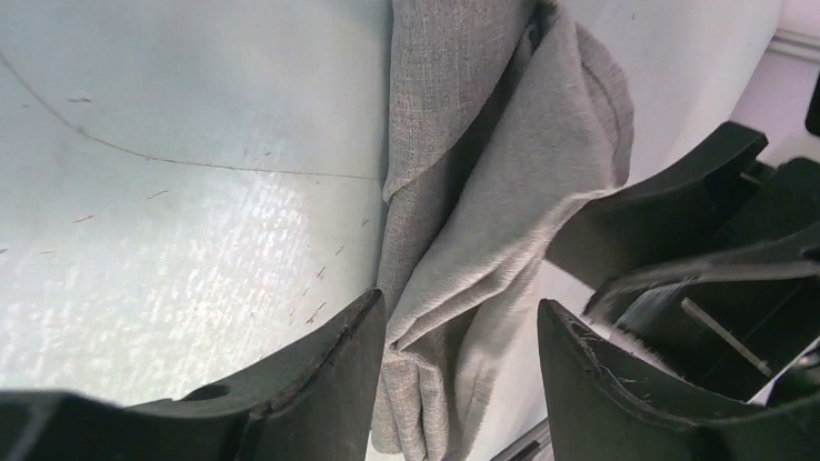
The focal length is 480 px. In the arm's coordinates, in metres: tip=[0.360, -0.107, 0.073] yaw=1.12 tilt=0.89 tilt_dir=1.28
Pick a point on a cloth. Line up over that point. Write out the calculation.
Cloth: at (510, 119)
Where the gripper would land: (326, 223)
Offset right in the image ≈ 0.068 m
Offset up in the image ≈ 0.026 m
Image right, in the arm's axes = (cos(yaw), sin(yaw)) = (cos(1.12), sin(1.12)) = (0.436, 0.900)
Image up, in the arm's axes = (-sin(yaw), cos(yaw)) = (-0.900, 0.436)
Move = offset right × image right + offset up × image up = 0.068 × (0.436, 0.900) + 0.026 × (-0.900, 0.436) = (0.006, 0.073) m
New position = tip + move = (0.360, -0.107) + (0.006, 0.073) = (0.366, -0.034) m
Distance to move = √(0.006² + 0.073²) = 0.073 m
Lined up before moving (within 0.02 m)? 0.073 ≥ 0.02, so no
